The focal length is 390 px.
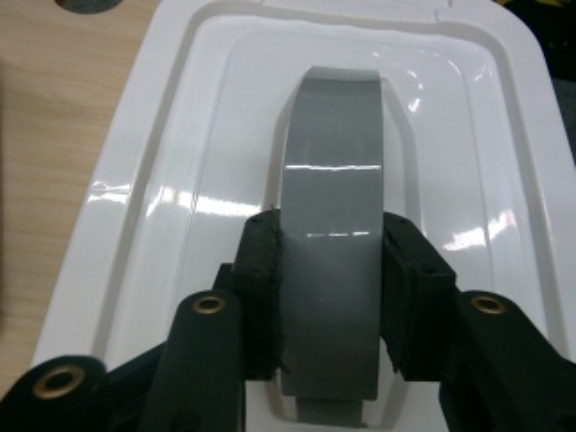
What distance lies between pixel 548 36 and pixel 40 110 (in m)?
1.416

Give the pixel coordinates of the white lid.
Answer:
[180,180]

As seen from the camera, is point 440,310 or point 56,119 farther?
point 56,119

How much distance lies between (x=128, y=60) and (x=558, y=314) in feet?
0.834

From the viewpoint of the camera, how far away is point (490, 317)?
63 millimetres

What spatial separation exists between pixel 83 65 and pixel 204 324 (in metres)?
0.237

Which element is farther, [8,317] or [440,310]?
[8,317]

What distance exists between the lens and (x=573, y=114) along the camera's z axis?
108.0 centimetres

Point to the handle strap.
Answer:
(330, 243)

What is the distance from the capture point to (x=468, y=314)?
0.064m

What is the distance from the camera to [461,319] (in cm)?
6.4

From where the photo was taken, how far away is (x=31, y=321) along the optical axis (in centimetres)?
17.9

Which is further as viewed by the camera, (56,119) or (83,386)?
(56,119)

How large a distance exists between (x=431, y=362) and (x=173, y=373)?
4.6cm

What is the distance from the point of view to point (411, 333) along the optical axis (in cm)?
7.1

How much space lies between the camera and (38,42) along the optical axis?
0.797ft

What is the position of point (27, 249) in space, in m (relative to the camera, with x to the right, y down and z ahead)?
(-0.128, 0.016, 0.192)

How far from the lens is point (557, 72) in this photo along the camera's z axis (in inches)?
44.10

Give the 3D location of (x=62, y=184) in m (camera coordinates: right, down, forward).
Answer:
(-0.120, -0.017, 0.207)
